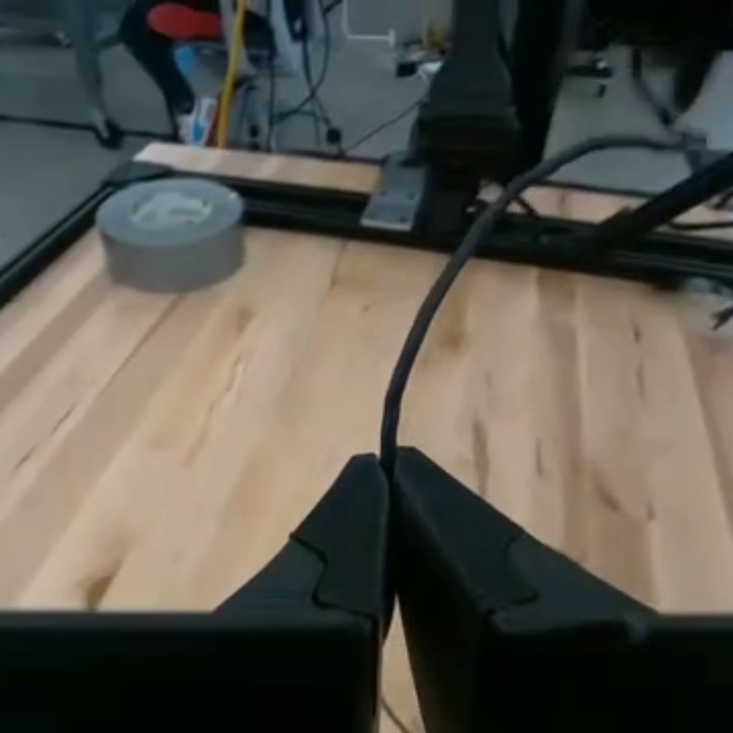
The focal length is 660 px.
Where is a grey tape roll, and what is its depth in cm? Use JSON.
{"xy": [167, 222], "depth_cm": 61.2}
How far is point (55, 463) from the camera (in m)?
0.445
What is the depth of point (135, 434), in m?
0.467
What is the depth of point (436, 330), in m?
0.566
